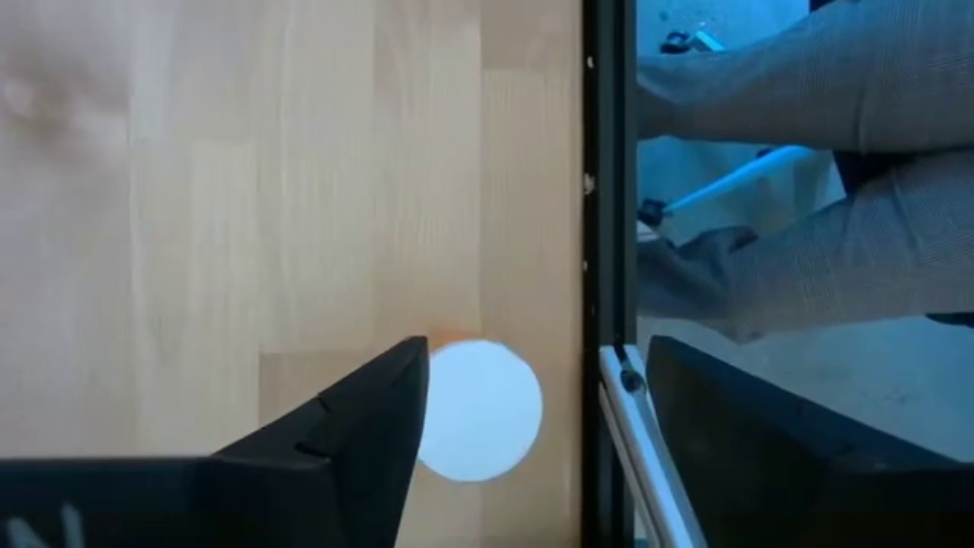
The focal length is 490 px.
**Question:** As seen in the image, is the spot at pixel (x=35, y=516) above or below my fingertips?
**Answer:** below

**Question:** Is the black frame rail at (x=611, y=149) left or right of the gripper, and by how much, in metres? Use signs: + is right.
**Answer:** 0.047

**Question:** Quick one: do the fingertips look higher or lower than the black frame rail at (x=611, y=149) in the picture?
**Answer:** lower

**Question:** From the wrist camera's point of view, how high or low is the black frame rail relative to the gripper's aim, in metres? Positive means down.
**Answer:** -0.033

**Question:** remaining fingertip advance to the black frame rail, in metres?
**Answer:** 0.148

